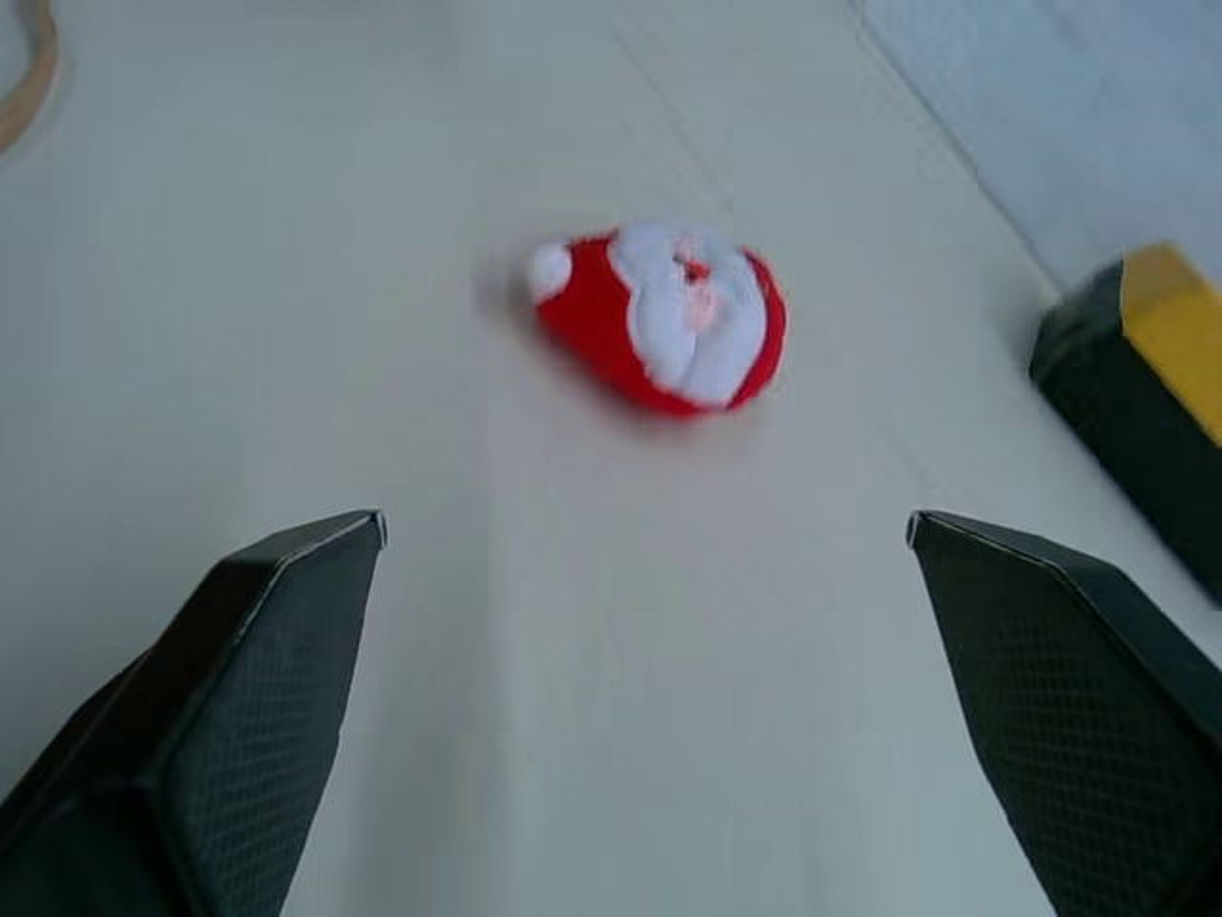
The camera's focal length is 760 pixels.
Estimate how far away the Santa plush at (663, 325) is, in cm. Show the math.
Actual span ≈ 5.9 cm
Endpoints: (639, 224), (685, 415)
Span in pixels = √((685 - 639)² + (415 - 224)²) = 196 px
Depth = focal length · actual span / span in pixels = 760 · 5.9 / 196 = 22.9 cm
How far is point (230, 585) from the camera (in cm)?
6.9
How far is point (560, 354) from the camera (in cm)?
23.0
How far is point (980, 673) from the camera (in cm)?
8.5
